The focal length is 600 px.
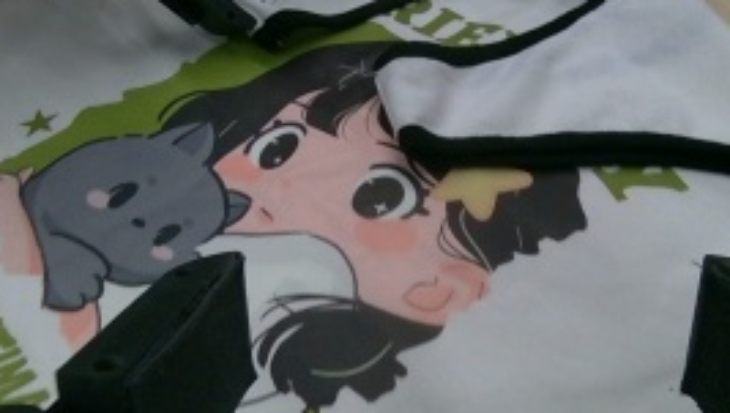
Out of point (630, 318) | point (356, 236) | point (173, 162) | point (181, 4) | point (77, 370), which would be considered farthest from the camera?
point (181, 4)

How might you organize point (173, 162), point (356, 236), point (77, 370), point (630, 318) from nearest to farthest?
point (77, 370) → point (630, 318) → point (356, 236) → point (173, 162)

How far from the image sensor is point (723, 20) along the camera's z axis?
254 millimetres

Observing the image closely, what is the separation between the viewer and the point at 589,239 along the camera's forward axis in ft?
0.630

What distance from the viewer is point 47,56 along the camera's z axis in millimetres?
256

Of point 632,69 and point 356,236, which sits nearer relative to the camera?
point 356,236

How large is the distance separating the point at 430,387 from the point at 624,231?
0.087m

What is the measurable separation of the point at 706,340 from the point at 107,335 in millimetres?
86

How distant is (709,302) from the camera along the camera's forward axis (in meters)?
0.087

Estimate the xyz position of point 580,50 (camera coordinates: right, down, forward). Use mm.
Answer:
(92, -66, 251)

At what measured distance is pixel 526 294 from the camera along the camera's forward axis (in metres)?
0.180

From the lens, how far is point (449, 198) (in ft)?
0.673

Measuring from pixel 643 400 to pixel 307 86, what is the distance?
0.167 m

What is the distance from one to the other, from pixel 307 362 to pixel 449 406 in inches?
1.66

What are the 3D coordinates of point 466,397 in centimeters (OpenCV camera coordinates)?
(2.8, 5.3, 16.0)

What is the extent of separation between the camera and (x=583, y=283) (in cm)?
18.1

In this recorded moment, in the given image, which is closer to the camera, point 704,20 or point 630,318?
point 630,318

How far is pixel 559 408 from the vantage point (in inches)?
6.15

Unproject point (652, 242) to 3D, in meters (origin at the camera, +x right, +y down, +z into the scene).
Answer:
(0.096, 0.012, 0.190)

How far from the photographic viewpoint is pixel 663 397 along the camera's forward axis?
15.6cm

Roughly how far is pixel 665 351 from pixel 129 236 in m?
0.171

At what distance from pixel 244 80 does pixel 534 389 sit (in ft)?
0.537

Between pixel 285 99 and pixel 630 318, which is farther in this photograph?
pixel 285 99
